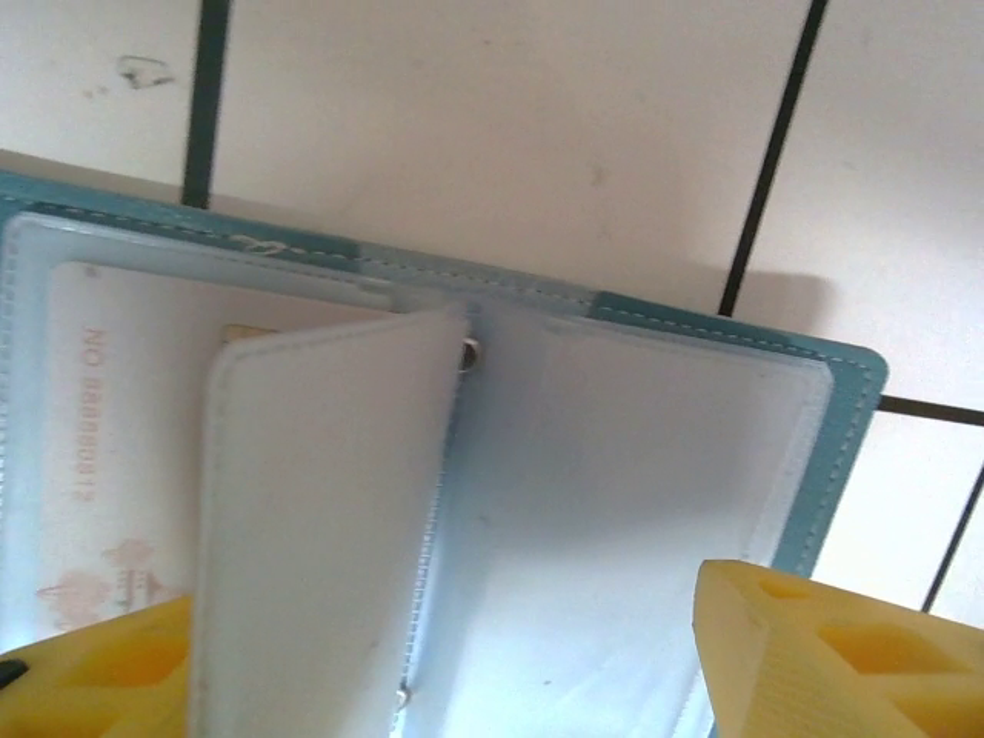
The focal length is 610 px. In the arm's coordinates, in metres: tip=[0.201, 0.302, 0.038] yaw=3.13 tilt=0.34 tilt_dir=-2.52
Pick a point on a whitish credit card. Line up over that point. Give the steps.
Whitish credit card: pixel (122, 462)
Where the gripper would land: (479, 548)
Gap right in the image: about -0.055 m
Gap up in the image: about 0.021 m
Image right, in the arm's axes = (cos(yaw), sin(yaw)) = (cos(3.13), sin(3.13)) = (-1.000, 0.012)
Image up, in the arm's axes = (-sin(yaw), cos(yaw)) = (-0.012, -1.000)
Move = gap right * image right + gap up * image up = -0.055 * (-1.000, 0.012) + 0.021 * (-0.012, -1.000) = (0.055, -0.022) m
New position = tip + move = (0.201, 0.302) + (0.055, -0.022) = (0.256, 0.280) m
Distance to move = sqrt(0.055^2 + (-0.022)^2) = 0.059 m
Lined up before moving (within 0.02 m)? 0.059 >= 0.02, so no
